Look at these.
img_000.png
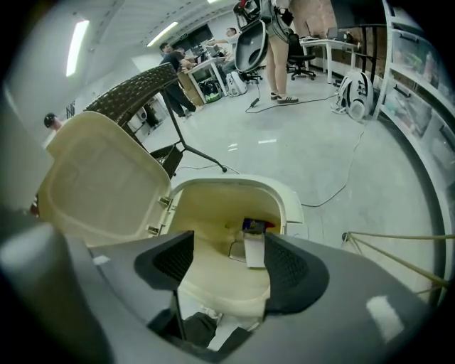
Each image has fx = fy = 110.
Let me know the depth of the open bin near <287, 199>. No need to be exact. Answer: 6 in
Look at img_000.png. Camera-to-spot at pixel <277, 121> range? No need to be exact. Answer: 33 in
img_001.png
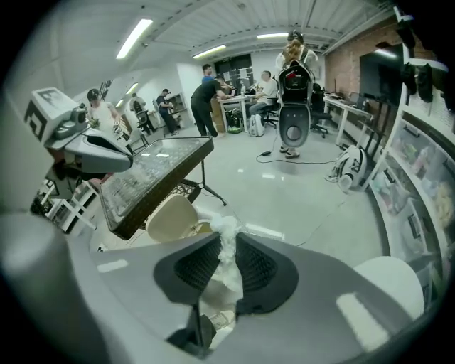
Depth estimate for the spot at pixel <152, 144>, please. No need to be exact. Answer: 29 in
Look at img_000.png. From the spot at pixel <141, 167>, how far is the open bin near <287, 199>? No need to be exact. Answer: 10 in
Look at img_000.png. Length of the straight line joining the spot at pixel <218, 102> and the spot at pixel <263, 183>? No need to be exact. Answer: 87 in
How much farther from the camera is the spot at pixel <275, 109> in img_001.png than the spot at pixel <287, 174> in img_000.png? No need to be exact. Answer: 60 in
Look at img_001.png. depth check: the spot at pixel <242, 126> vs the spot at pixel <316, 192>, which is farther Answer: The spot at pixel <242, 126>
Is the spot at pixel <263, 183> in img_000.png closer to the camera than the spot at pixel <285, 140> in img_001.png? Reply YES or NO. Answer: YES
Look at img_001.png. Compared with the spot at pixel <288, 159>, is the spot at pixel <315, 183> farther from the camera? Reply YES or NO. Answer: NO
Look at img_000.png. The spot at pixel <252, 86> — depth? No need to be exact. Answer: 67 in
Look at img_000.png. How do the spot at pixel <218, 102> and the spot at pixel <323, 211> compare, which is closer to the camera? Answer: The spot at pixel <323, 211>
